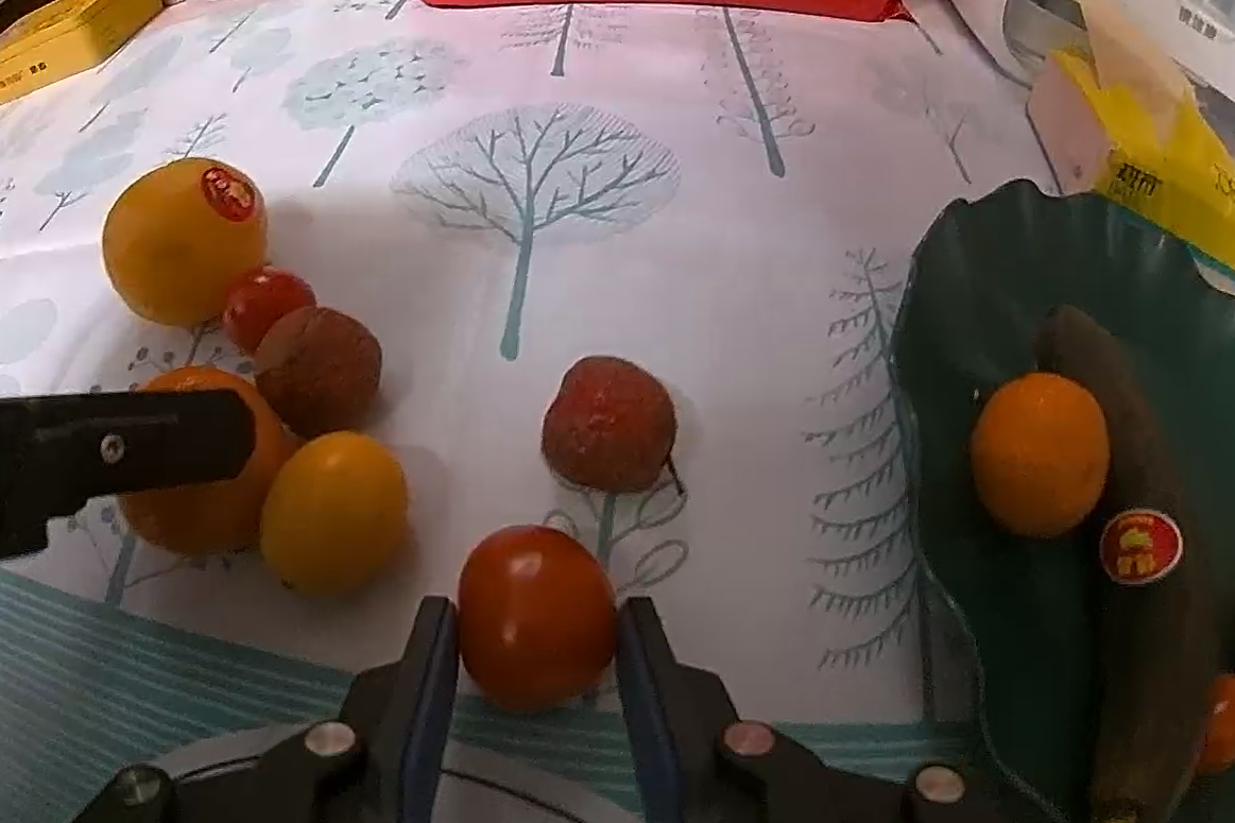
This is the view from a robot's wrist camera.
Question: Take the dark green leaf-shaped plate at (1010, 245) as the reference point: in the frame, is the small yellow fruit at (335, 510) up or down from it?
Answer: Down.

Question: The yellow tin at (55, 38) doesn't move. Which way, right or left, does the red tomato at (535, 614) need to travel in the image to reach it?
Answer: Left.

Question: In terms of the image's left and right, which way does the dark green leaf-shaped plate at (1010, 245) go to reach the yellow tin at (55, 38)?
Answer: Left.

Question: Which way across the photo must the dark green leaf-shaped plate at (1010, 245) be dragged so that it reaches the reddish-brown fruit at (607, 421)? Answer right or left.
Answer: Left.

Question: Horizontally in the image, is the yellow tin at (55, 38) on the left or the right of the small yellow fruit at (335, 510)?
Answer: Left.

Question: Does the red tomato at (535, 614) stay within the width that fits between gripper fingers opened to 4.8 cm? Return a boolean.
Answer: True

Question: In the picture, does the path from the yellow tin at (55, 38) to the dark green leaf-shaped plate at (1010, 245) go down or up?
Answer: Down.

